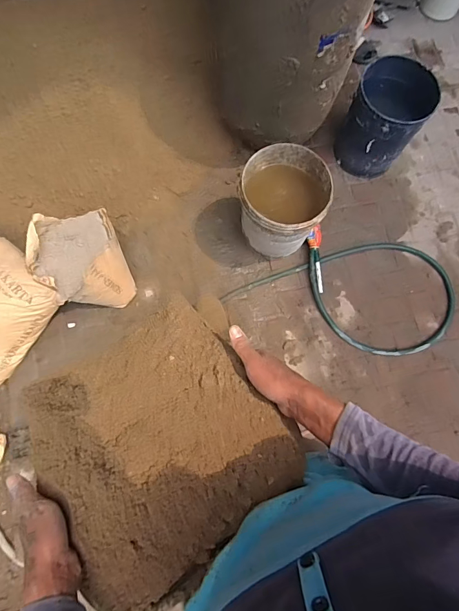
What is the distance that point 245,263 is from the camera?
1614mm

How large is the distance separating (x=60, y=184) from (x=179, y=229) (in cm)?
54.6

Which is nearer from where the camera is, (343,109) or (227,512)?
(227,512)

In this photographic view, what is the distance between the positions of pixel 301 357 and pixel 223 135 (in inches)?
41.27

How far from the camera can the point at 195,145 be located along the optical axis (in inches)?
65.97

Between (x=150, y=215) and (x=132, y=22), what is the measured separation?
41.04 inches

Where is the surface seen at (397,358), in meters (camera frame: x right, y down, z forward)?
(0.691, 0.216, 1.527)

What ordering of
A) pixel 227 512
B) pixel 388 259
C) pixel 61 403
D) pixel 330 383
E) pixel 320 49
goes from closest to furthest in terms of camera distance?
pixel 227 512 → pixel 61 403 → pixel 320 49 → pixel 330 383 → pixel 388 259

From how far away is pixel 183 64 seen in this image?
172.0cm

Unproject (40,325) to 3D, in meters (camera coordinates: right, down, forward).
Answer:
(-0.697, 0.072, 1.407)

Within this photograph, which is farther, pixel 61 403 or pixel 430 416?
pixel 430 416

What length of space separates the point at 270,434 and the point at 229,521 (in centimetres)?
11.8

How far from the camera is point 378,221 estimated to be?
1.680 metres

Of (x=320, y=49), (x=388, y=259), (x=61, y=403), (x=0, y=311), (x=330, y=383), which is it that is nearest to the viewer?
(x=61, y=403)

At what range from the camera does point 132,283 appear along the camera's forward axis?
154.6 centimetres

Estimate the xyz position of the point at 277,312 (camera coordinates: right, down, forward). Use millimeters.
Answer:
(202, 31, 1554)

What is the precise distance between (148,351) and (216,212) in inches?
46.16

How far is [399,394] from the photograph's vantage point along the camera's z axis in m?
1.500

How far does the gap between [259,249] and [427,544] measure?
136.1 cm

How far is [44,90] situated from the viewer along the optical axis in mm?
1482

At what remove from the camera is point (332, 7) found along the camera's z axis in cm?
102.8

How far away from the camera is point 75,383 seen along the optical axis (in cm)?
55.7
